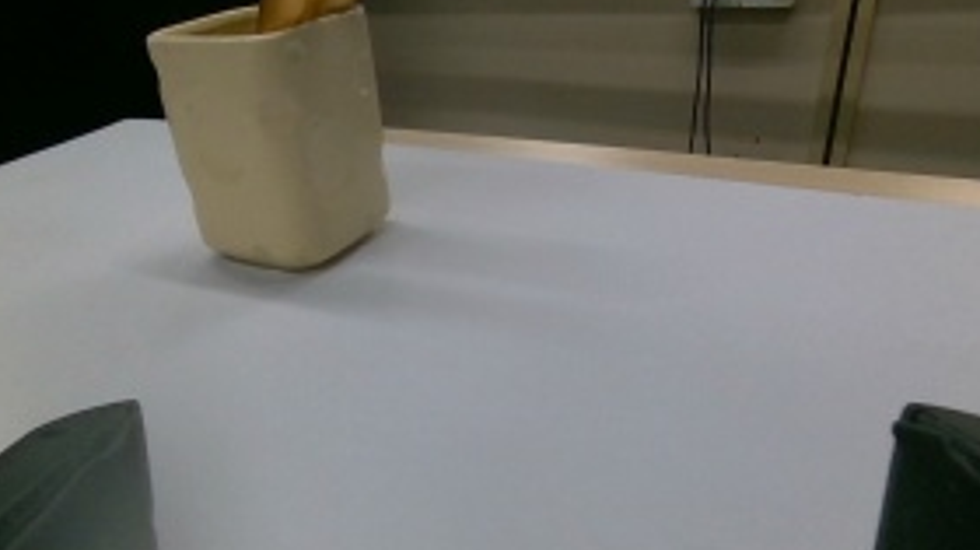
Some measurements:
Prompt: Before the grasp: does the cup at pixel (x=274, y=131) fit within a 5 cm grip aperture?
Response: No.

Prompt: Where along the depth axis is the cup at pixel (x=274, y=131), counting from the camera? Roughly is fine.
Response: I'd say 33 cm.

